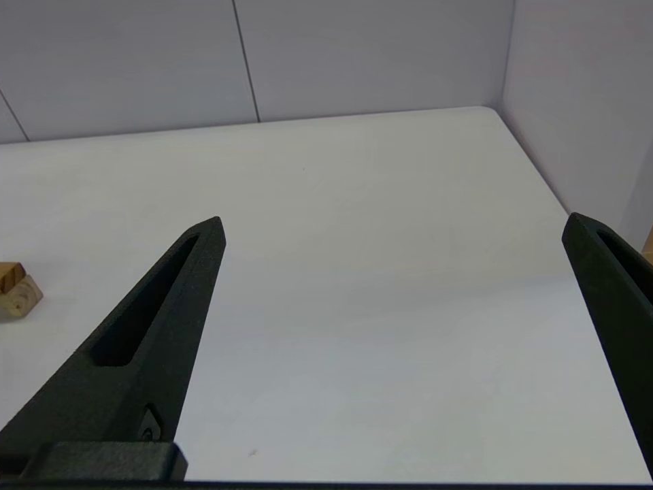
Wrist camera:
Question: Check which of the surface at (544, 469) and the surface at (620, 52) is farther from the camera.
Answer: surface at (620, 52)

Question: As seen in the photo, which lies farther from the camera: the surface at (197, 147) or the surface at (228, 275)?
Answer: surface at (197, 147)

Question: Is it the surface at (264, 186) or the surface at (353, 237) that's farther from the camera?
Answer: surface at (264, 186)

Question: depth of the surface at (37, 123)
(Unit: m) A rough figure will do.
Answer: 0.72

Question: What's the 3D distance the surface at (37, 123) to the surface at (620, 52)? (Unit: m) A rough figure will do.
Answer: 0.79

